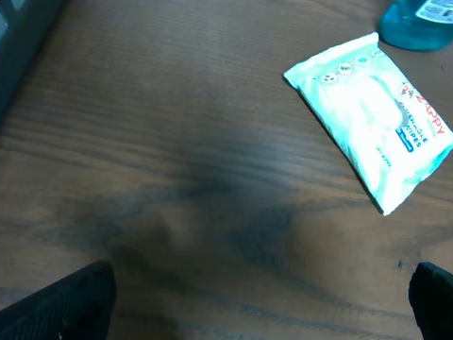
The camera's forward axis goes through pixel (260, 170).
1. Measured from the camera, what are the coordinates of the bottle along x forward, y right, z up? Please use mm.
(267, 143, 129)
2. Estimate the camera-relative 3D coordinates of the teal packet. Units: mm. Axes: x forward, y right, z up.
(203, 90, 20)
